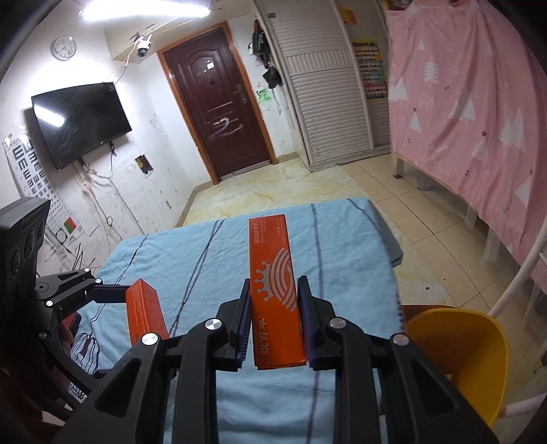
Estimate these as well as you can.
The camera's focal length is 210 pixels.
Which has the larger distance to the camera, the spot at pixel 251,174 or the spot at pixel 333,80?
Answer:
spot at pixel 251,174
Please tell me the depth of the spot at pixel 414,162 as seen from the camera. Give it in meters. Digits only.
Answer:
1.26
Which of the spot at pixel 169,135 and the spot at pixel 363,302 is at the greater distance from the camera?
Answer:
spot at pixel 169,135
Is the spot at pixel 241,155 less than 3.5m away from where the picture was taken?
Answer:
Yes
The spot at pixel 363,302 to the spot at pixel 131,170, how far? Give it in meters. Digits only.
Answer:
1.89
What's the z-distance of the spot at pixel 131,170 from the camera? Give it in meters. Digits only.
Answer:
1.42
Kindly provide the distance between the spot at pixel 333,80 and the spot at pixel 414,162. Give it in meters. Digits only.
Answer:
1.08
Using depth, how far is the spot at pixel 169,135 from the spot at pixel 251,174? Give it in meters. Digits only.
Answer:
1.21
